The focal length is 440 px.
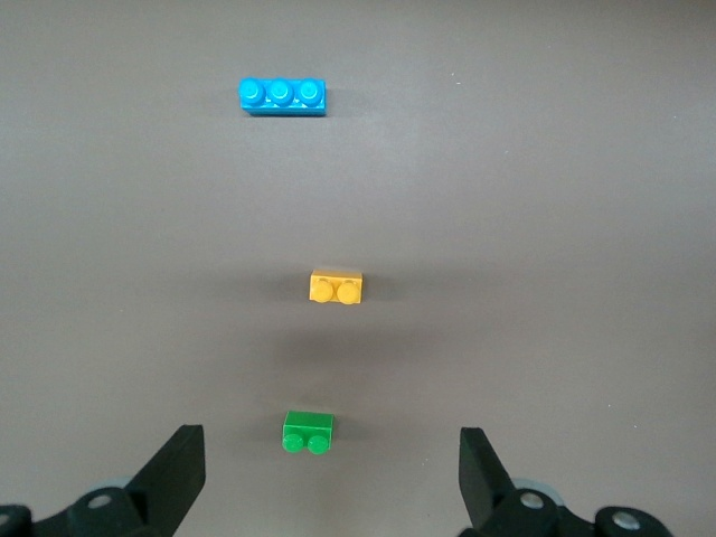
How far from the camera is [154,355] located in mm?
576

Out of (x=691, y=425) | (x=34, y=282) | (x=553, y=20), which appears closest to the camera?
(x=553, y=20)

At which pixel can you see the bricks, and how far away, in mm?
(308, 431), 564 mm

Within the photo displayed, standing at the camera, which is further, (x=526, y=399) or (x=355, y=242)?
(x=526, y=399)

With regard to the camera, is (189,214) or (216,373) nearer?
(189,214)

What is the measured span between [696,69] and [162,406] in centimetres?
80.7

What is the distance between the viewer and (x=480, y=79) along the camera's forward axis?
51.9 centimetres

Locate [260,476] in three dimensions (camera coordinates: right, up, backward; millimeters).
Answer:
(-145, -290, -616)

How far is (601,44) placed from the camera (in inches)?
20.26

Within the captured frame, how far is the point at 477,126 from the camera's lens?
20.86 inches

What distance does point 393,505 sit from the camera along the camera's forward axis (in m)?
0.632

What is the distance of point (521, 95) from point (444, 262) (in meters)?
0.223

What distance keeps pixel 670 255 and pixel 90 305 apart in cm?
76.4

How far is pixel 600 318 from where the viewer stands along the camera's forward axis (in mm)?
582

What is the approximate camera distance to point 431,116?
52.6 centimetres

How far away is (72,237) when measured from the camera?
0.542 meters

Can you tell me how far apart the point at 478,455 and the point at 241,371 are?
19.83 inches

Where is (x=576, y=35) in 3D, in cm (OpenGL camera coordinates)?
(25.6, 28.4, -51.2)
